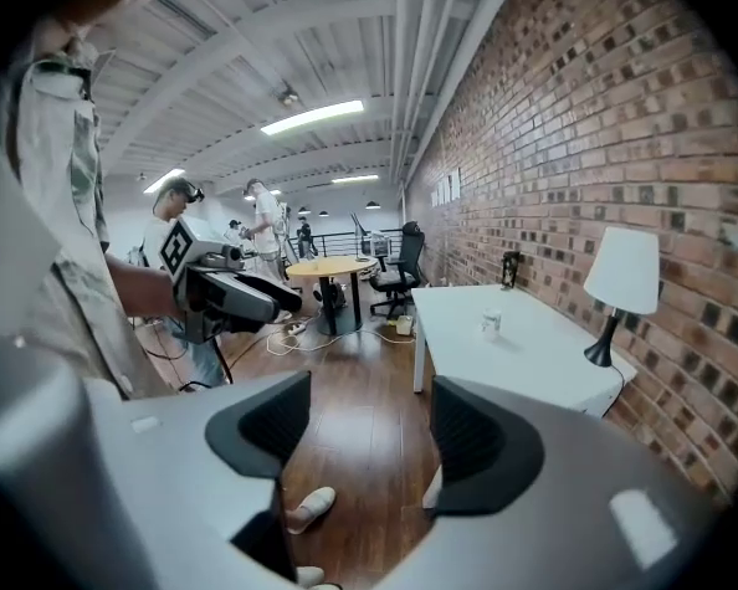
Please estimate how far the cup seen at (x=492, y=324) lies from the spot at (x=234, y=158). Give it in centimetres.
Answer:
Approx. 505 centimetres
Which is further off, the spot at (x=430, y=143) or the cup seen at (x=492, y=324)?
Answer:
The spot at (x=430, y=143)
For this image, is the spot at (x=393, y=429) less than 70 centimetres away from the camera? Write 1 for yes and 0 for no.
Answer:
0
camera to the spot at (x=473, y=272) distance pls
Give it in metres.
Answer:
Approx. 1.51 metres
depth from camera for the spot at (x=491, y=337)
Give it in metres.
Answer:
Approx. 0.53 metres
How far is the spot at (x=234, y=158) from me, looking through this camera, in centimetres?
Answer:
Approx. 292 centimetres
